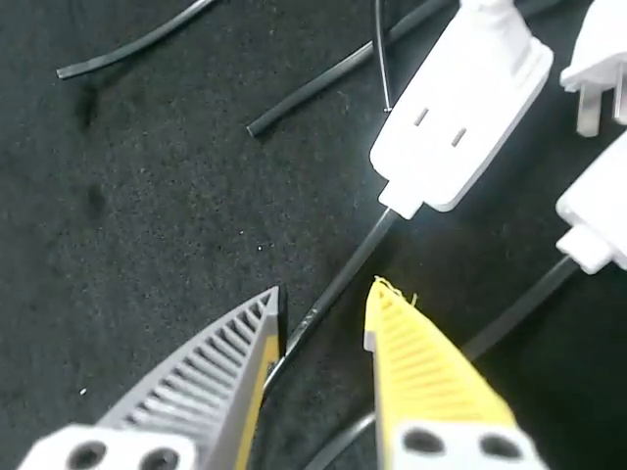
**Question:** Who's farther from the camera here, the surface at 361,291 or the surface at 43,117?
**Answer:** Probably the surface at 43,117.

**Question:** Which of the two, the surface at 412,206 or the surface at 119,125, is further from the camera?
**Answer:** The surface at 119,125, by depth.

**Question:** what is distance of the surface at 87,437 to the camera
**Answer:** The camera is 7.2 cm from the surface at 87,437.

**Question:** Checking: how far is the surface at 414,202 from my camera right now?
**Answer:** Close to 13.1 cm.

